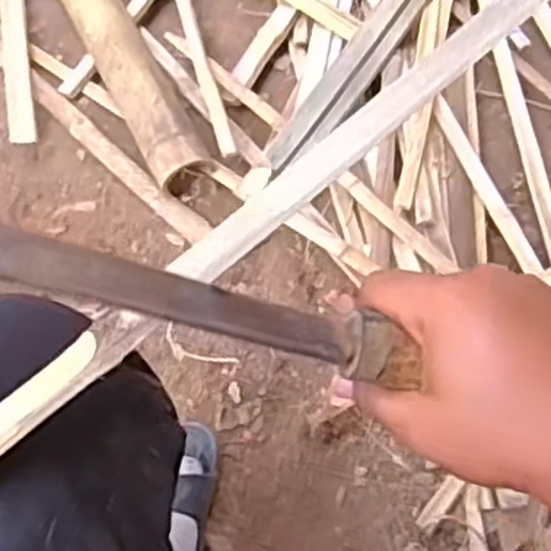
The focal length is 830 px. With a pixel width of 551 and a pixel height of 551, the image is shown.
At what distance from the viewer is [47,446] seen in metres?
0.41

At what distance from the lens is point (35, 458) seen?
0.41m

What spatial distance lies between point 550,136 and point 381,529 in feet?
1.76

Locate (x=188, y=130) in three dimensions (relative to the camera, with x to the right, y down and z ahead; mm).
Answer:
(-97, -166, 939)

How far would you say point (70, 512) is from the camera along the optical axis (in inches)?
16.33

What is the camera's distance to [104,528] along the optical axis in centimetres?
43.0

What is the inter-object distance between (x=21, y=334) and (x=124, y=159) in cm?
59.5

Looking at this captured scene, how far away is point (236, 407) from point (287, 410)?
0.05 metres

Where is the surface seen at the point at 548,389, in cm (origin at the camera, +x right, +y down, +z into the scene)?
(10.5, 4.3, 31.8)

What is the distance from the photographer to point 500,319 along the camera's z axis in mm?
334

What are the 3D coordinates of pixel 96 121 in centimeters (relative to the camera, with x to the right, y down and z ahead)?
(-21.6, -19.0, 102.0)

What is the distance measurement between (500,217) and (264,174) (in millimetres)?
272

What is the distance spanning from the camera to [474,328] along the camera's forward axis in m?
0.34

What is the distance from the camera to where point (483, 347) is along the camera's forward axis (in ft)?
1.10

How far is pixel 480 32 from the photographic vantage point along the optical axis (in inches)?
14.65

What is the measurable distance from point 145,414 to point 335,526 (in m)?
0.41

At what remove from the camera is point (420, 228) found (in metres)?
0.91
